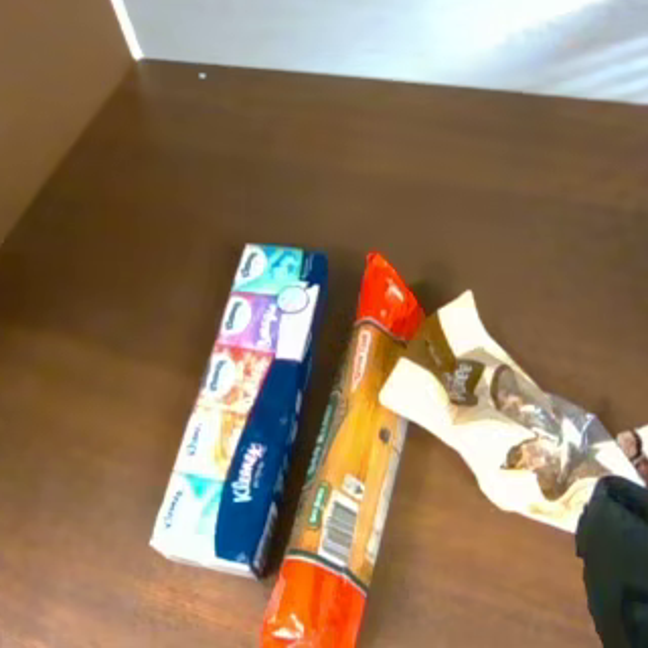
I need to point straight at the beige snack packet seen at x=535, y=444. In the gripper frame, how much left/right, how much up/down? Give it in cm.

right: 18.7 centimetres and down: 22.7 centimetres

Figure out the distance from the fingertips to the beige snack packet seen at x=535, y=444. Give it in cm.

41.2 centimetres

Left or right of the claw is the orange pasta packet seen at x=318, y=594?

right

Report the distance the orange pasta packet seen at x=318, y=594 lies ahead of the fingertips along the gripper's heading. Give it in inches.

8.2 inches

